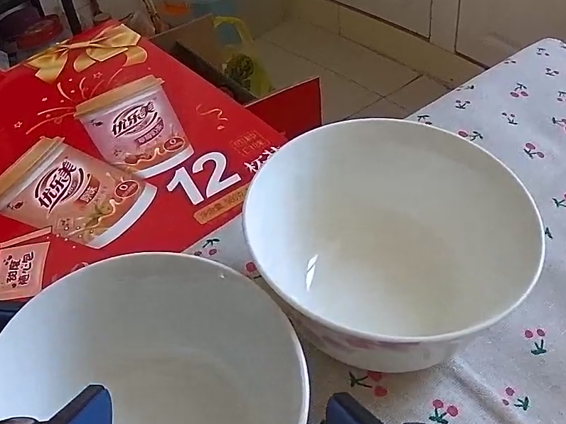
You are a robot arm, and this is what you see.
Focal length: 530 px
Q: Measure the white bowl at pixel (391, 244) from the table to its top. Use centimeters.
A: Its top is 5.5 cm up.
